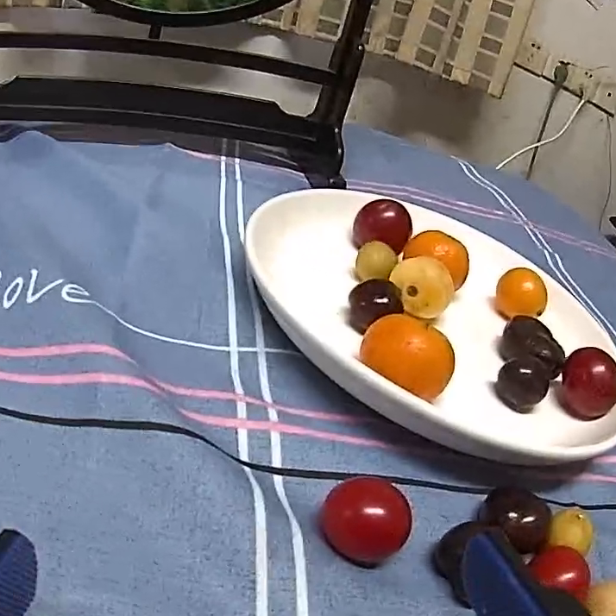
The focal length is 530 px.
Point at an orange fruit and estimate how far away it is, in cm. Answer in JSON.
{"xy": [403, 350], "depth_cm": 22.5}
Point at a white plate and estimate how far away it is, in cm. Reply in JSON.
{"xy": [298, 241], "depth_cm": 32.8}
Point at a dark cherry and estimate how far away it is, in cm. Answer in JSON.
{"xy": [374, 299], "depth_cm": 27.0}
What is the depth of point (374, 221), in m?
0.34
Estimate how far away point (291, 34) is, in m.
0.93
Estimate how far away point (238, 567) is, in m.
0.17
